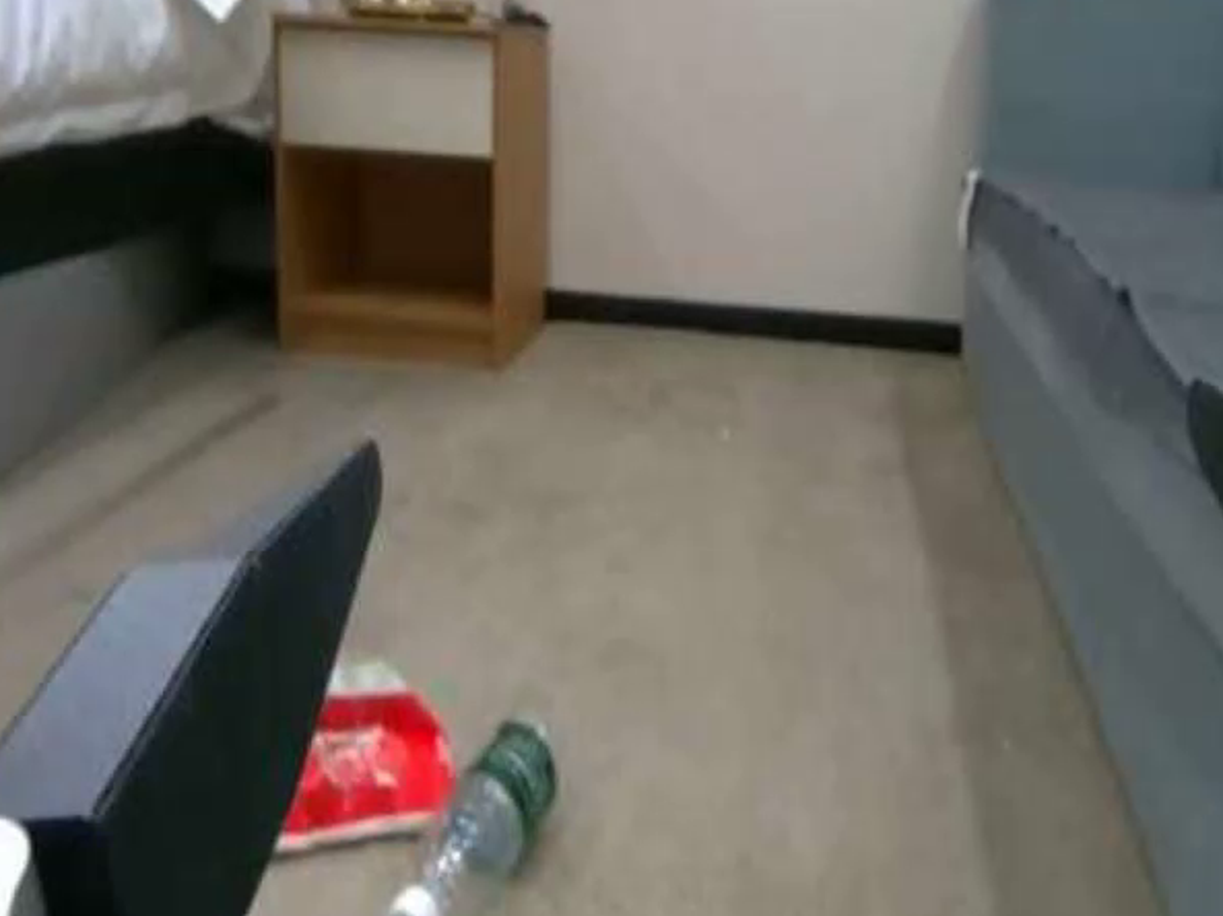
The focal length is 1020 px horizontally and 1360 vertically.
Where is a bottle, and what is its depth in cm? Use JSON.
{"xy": [475, 830], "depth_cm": 67.6}
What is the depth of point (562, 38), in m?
1.97
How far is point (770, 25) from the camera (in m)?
1.93
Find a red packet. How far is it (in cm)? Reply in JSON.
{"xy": [366, 782], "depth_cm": 73.5}
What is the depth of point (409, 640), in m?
0.97
